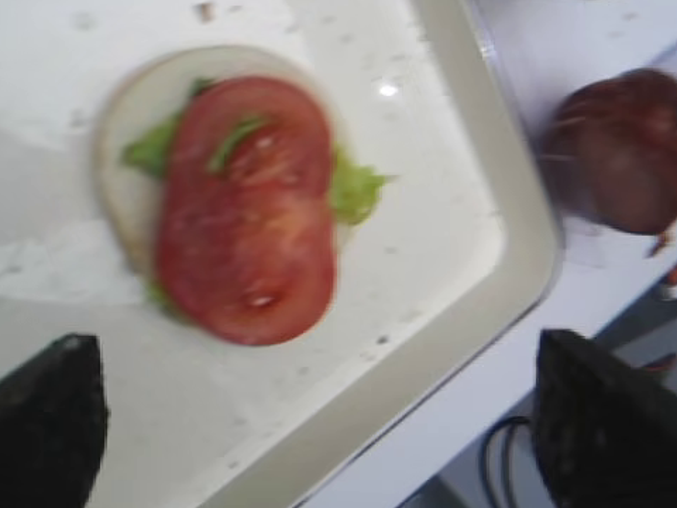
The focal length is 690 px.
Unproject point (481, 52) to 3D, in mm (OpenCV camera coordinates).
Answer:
(55, -77, 264)

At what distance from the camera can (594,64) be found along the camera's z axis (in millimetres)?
327

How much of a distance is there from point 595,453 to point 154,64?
0.18m

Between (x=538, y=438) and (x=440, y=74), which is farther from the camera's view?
(x=440, y=74)

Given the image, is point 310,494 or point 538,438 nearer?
point 538,438

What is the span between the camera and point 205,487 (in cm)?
27.1

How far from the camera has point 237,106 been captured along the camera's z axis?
0.712 ft

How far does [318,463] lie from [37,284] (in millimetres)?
124

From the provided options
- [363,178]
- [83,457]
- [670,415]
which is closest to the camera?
[670,415]

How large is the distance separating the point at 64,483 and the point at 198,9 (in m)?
0.17

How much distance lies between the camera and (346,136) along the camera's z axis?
25.9cm

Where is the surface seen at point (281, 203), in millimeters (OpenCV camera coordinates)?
(-19, -17, 229)

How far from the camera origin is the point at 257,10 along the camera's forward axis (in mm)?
240

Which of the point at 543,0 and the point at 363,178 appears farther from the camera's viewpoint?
the point at 543,0

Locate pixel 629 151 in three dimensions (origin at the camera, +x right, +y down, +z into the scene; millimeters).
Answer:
(110, -39, 264)

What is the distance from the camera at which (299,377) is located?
0.28m

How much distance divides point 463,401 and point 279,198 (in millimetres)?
155

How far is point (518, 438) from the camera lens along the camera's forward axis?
0.48 meters

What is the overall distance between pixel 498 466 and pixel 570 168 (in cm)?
24.7

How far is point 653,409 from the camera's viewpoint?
0.296ft

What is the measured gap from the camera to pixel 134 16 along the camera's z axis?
0.22m

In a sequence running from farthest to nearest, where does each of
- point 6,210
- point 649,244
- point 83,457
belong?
point 649,244, point 6,210, point 83,457
